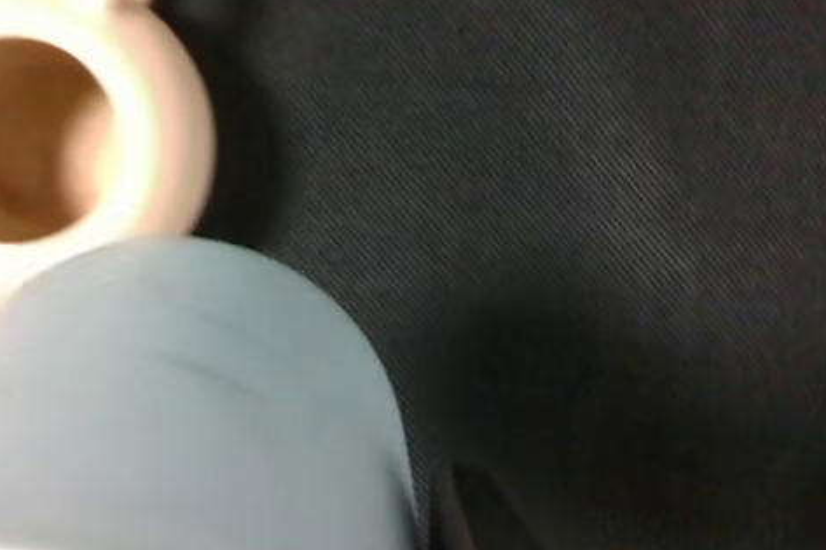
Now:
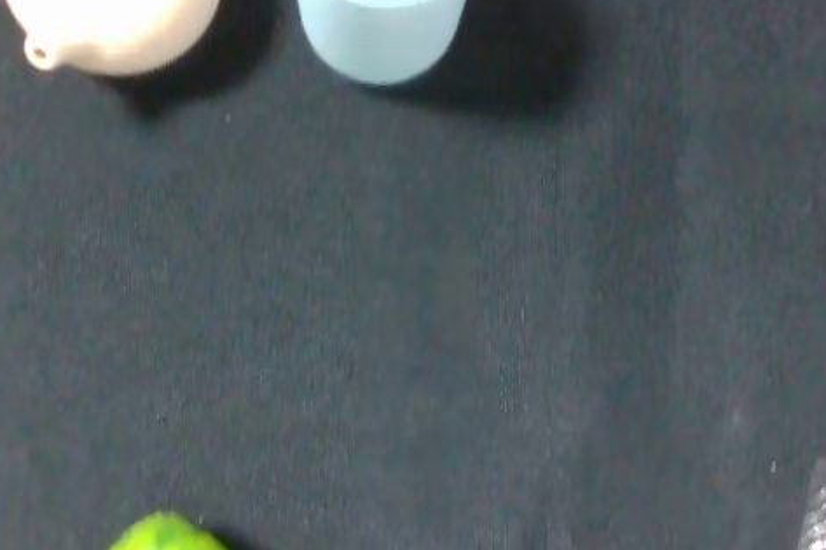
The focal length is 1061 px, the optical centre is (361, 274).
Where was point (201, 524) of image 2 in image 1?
out of view
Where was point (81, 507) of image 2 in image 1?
out of view
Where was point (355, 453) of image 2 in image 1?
out of view
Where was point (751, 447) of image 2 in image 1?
out of view
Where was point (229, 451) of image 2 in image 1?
out of view
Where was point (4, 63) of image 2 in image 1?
out of view
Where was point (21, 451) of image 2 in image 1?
out of view
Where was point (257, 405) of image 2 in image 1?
out of view
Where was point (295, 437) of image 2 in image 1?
out of view
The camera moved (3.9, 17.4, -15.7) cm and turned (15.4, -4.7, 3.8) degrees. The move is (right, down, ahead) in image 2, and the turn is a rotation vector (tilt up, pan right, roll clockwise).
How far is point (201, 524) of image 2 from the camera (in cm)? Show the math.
In image 1: out of view, so can't triangulate
Depth: about 43.2 cm
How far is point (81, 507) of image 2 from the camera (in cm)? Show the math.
In image 1: out of view, so can't triangulate
Depth: about 43.3 cm
